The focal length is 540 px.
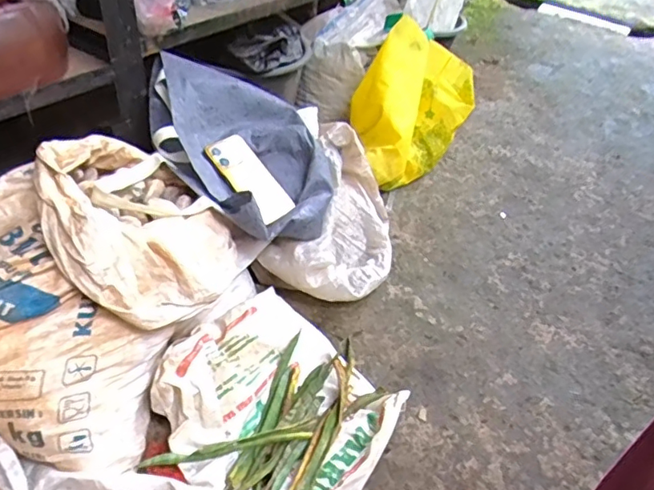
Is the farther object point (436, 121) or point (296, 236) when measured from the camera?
point (436, 121)

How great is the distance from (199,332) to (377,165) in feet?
1.68

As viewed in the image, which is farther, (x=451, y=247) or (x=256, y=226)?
(x=451, y=247)

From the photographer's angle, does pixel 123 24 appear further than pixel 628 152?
No

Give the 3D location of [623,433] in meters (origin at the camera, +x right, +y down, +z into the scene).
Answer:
(0.428, 0.272, 0.768)

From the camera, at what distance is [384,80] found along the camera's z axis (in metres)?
1.10

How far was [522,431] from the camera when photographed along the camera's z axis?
2.502ft

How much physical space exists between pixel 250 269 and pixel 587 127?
947 mm

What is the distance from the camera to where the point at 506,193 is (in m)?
1.17

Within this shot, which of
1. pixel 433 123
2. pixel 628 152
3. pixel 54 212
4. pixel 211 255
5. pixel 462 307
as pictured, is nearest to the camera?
pixel 54 212

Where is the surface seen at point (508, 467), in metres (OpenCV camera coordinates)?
(0.246, 0.302, 0.726)

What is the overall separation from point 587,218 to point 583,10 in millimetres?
1124

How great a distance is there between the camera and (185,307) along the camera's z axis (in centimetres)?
67.9

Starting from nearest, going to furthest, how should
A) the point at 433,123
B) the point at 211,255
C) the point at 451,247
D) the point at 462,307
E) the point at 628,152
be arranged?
the point at 211,255
the point at 462,307
the point at 451,247
the point at 433,123
the point at 628,152

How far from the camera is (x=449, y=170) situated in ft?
4.01

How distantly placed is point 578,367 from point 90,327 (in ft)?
2.35

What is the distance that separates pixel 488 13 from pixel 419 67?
87.5cm

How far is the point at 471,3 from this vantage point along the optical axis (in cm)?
187.9

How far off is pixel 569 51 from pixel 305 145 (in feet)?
3.76

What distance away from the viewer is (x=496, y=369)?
2.743 feet

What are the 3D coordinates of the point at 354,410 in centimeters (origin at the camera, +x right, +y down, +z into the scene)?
(3.9, 23.5, 76.1)

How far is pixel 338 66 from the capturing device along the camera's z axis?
1.18 meters

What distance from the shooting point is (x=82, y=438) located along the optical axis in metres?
0.63
